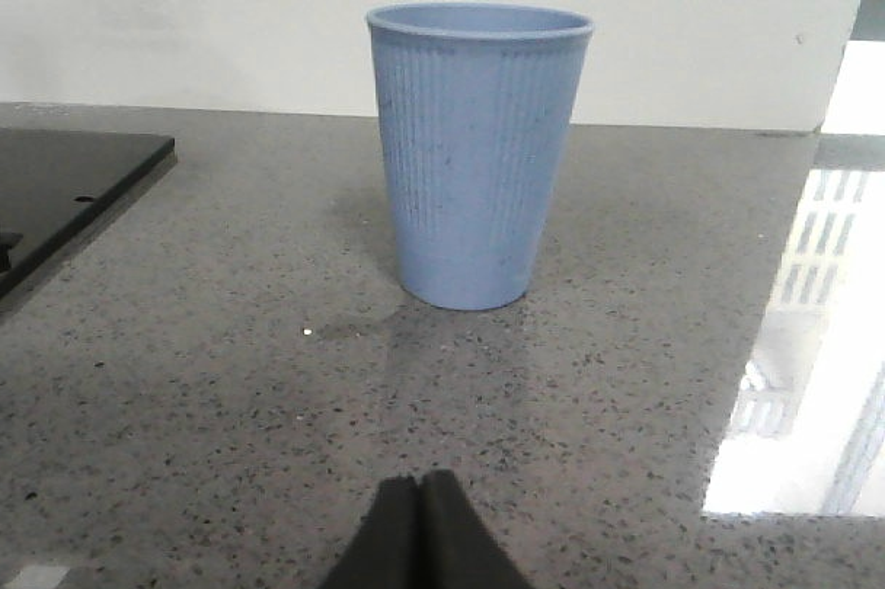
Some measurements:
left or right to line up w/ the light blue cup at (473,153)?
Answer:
Easy: right.
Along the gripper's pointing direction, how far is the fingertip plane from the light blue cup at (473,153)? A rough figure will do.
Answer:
0.15 m along the approach axis.
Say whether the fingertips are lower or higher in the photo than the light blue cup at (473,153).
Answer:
In the photo, the fingertips appear lower than the light blue cup at (473,153).
